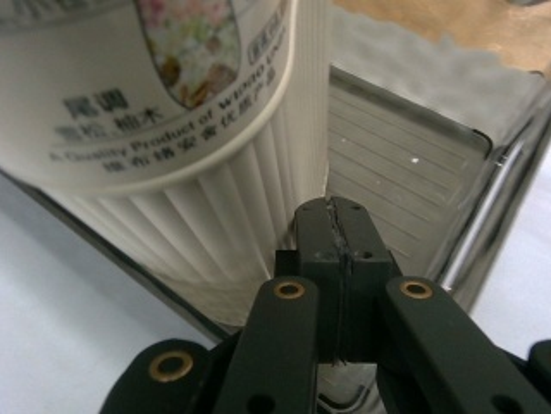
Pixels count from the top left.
**Question:** which is nearer, the surface at <470, 187> or the surface at <345, 69>
Reply in plain English.
**Answer:** Between the surface at <470, 187> and the surface at <345, 69>, the one more in the foreground is the surface at <470, 187>.

**Question:** Okay, the surface at <66, 228> versus the surface at <507, 269>: which one's closer to the camera? Reply in plain English.
**Answer:** Weighing the surface at <66, 228> against the surface at <507, 269> for camera distance, the nearer is the surface at <507, 269>.

**Question:** The basket near <450, 173> vs the surface at <476, 23>, which is nearer the lens? Reply in plain English.
**Answer:** Depth-wise, of the basket near <450, 173> and the surface at <476, 23>, the nearer is the surface at <476, 23>.

**Question:** Let me check the distance from the surface at <66, 228> to the basket near <450, 173>. Measure in millimetres. A rough figure will do. Reply in plain English.
**Answer:** A string stretched from the surface at <66, 228> to the basket near <450, 173> would measure 186 millimeters.

**Question:** Give me the depth of the surface at <55, 373>. Measure in millimetres. A rough figure will do. Reply in plain English.
**Answer:** The depth of the surface at <55, 373> is 153 millimeters.

**Question:** What's the spatial distance between the surface at <476, 23> and the surface at <55, 373>, in millimetres? A rough figure will do. Reply in plain English.
**Answer:** The actual distance between the surface at <476, 23> and the surface at <55, 373> is close to 221 millimeters.

**Question:** Judging from the image, how far is the surface at <345, 69> from the surface at <470, 187>, in millimetres? A rough figure will do. Reply in plain English.
**Answer:** From the surface at <345, 69> to the surface at <470, 187> it is 94 millimeters.

**Question:** What is the Euclidean distance between the surface at <507, 269> and the surface at <519, 219>, in millimetres? A rough figure will do. Reply in plain English.
**Answer:** The estimated distance from the surface at <519, 219> to the surface at <507, 269> is 26 millimeters.

